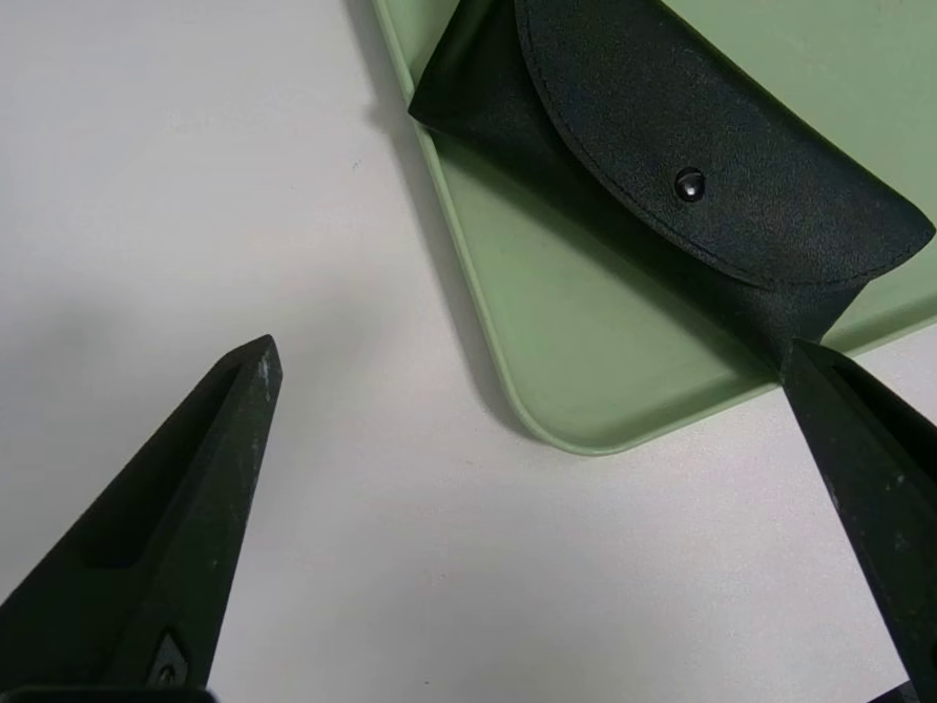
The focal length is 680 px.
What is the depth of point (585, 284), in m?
0.238
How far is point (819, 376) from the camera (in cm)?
10.8
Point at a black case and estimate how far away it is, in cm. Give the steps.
Location: (582, 87)
Edge pixels: (610, 243), (733, 65)
Size in pixels = √((733 - 610)² + (243 - 65)²) = 216 px
Real size ≈ 6.4 cm
Distance = focal length · real size / size in pixels = 680 · 6.4 / 216 = 20.1 cm
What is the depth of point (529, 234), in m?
0.233
